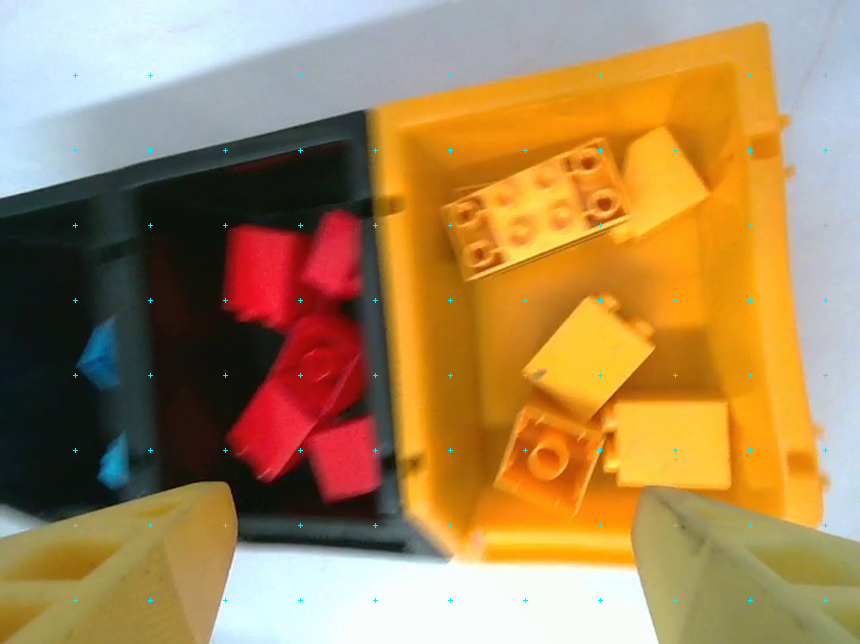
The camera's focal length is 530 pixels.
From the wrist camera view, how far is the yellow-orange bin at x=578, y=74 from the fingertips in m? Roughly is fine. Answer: 0.14 m
